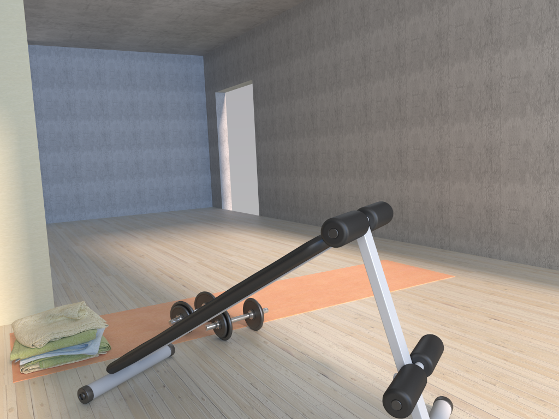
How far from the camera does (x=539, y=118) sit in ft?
11.5

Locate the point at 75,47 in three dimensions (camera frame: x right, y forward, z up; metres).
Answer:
(-3.24, 7.69, 2.58)

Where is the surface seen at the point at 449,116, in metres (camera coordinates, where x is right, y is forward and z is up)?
(1.47, 4.19, 0.81)

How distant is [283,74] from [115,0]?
222 cm

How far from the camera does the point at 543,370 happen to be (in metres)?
1.98

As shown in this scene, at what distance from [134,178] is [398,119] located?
5.16 m

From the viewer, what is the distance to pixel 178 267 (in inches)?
164

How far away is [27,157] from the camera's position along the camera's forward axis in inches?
112

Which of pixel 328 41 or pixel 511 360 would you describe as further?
pixel 328 41

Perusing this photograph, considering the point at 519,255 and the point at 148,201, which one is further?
the point at 148,201

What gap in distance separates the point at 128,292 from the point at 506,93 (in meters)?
3.19

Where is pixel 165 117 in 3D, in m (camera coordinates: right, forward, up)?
(-2.01, 8.53, 1.62)

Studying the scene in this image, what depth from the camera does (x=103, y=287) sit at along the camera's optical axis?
3.60 metres

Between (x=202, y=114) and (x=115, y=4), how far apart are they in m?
3.28

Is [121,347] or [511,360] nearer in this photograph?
[511,360]

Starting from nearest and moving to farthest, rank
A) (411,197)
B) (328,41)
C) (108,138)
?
(411,197)
(328,41)
(108,138)

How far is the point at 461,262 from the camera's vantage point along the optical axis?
12.7ft

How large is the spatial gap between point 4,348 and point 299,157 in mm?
4417

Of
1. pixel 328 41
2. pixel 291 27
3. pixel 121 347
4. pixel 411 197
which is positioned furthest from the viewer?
pixel 291 27

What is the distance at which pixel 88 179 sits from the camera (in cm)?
797

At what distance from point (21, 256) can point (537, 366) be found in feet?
9.08

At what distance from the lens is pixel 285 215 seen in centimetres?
677

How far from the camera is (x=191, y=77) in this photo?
8715 millimetres
